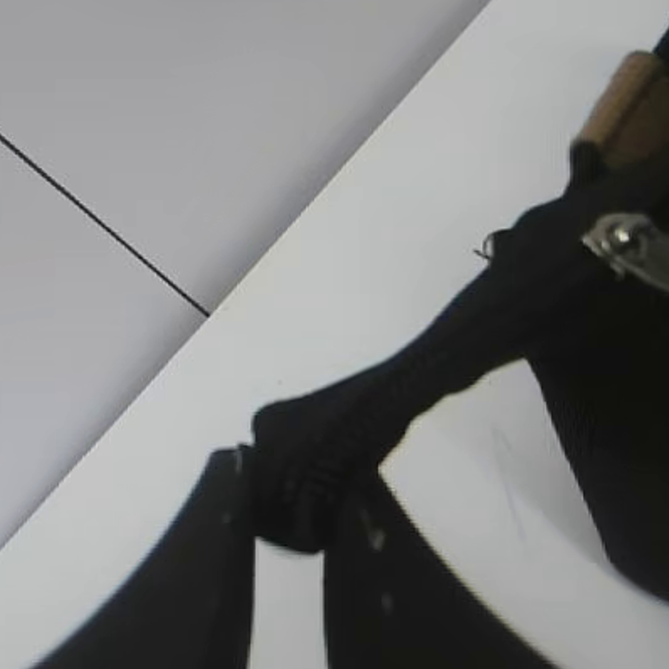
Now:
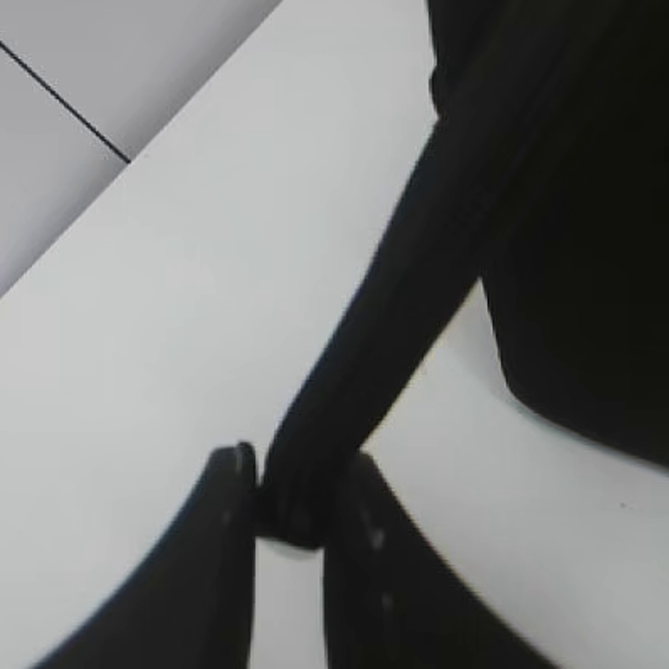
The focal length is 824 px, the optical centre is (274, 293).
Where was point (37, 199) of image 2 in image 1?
[123, 354]
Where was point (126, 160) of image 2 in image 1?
[206, 313]
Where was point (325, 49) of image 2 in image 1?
[393, 208]
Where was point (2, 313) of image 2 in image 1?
[87, 464]
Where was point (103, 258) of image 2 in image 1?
[185, 409]
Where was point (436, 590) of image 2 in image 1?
on the gripper
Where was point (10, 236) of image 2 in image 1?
[97, 389]
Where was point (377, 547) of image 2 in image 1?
on the gripper
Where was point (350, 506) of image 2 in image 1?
on the gripper
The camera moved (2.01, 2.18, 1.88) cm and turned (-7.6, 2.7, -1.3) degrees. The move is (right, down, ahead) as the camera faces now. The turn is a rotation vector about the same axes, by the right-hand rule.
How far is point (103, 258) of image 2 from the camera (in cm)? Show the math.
In image 1: (185, 409)
Lens distortion: small
Without the rotation = (185, 409) rotated by (7.6, -2.7, 1.3) degrees = (145, 297)
Parallax in x = 145 - 103 = 42 px
Pixels from centre = 145 - 274 = -129 px
Depth = (focal length * move right - pixels from centre * move ahead) / parallax = (824 * 2.01 - (-129) * 1.88) / 42 = (1656.24 - (-242.52)) / 42 = 1898.76 / 42 = 45.2 cm
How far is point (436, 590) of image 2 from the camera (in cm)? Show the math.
In image 1: it moves with the camera, so can't triangulate
Depth by eye: about 8.2 cm
